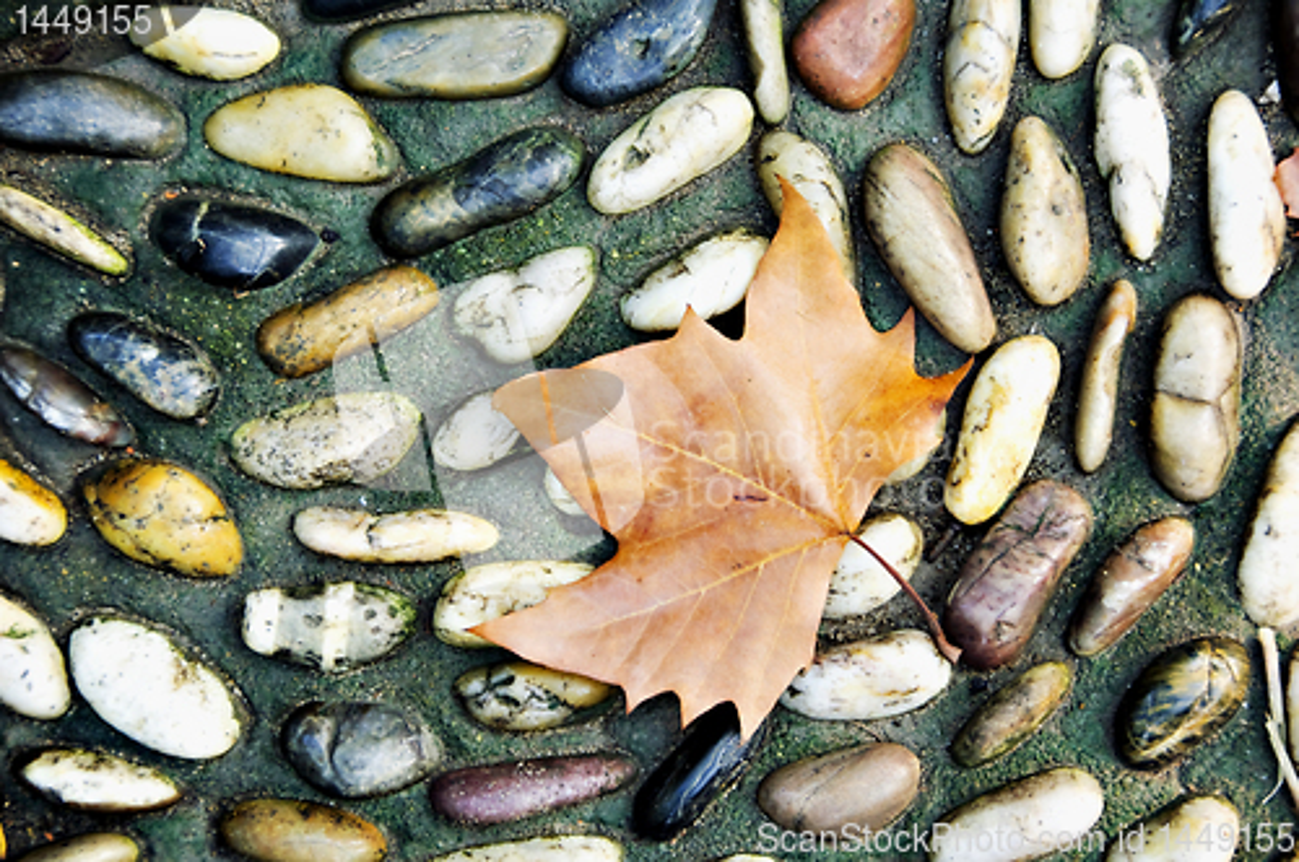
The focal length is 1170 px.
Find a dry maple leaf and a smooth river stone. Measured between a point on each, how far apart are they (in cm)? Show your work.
Dry maple leaf: at (723, 481), depth ≈ 29.4 cm
Smooth river stone: at (455, 55), depth ≈ 31.4 cm
Gap across the image ≈ 13.3 cm
Depth gap = 31.4 - 29.4 = 2.0 cm
Total distance = √(gap across the image² + depth gap²) = √(13.3² + 2.0²) = 13.4 cm
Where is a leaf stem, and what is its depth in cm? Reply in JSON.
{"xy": [920, 603], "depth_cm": 30.4}
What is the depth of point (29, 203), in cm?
30.5
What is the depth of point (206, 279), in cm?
31.3
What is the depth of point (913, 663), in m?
0.321
